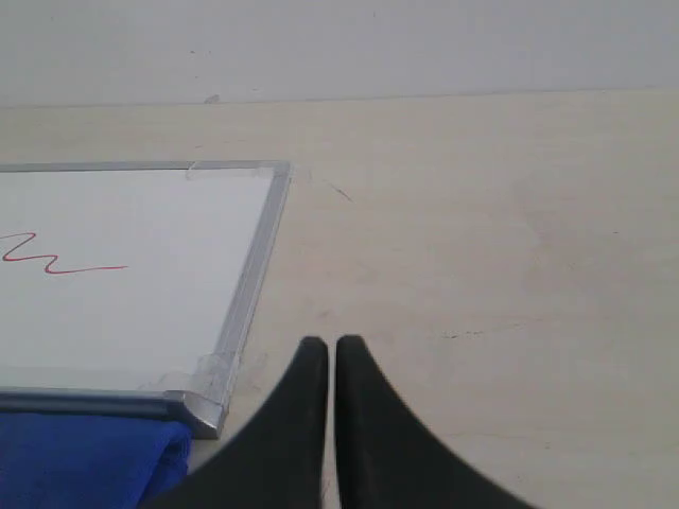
Input: Determine the lateral and vertical displacement of the end effector required to align it with the cloth seen at (90, 461) in the gripper frame.
(A) 12 cm left; 12 cm down
(B) 12 cm left; 12 cm up
(C) 12 cm right; 12 cm up
(D) 12 cm right; 12 cm down
Output: A
Input: Measure how far the small dark scratch seen at (341, 192) is from the gripper's fingertips.
(A) 21 cm
(B) 68 cm
(C) 122 cm
(D) 38 cm
Output: D
Input: How far should the end effector advance along its axis to be level with the cloth seen at (90, 461)?
(A) 14 cm
(B) 10 cm
(C) 20 cm
Output: B
